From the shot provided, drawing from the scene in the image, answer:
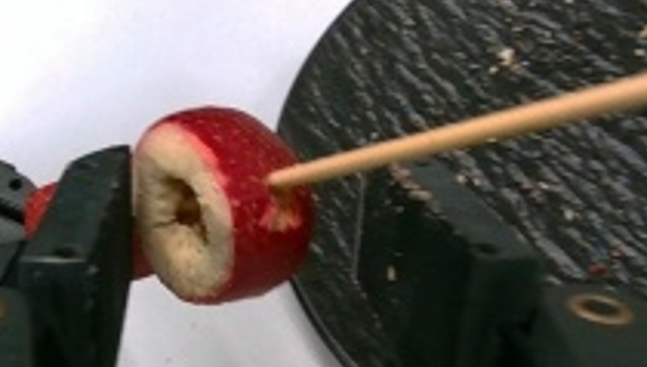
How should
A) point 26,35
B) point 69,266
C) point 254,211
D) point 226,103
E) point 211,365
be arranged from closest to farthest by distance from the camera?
1. point 69,266
2. point 254,211
3. point 211,365
4. point 226,103
5. point 26,35

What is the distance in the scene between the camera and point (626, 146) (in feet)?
0.615

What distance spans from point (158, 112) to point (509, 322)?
0.228 meters

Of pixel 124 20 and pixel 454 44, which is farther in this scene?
pixel 124 20

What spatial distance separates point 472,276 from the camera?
7.7 cm

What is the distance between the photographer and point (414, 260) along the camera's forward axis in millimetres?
90

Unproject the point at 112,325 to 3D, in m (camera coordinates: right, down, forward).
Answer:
(-0.026, 0.018, 0.080)

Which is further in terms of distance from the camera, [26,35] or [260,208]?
[26,35]

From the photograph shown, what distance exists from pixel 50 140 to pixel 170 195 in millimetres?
230

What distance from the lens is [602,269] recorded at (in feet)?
0.549

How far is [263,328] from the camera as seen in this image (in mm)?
199

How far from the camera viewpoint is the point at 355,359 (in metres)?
0.160

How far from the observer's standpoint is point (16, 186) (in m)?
0.144

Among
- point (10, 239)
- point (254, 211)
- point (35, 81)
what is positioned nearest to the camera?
point (254, 211)

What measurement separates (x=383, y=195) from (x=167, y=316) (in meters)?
0.135

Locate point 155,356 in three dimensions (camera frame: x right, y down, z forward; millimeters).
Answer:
(-52, 54, 204)

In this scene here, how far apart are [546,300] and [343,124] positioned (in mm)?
142

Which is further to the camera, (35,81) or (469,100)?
(35,81)

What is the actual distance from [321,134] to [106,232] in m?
0.140

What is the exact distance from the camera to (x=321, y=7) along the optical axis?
0.288m

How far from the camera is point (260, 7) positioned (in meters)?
0.304

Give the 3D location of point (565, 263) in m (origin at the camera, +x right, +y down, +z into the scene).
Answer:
(0.056, 0.019, 0.171)

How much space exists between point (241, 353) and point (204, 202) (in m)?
0.100
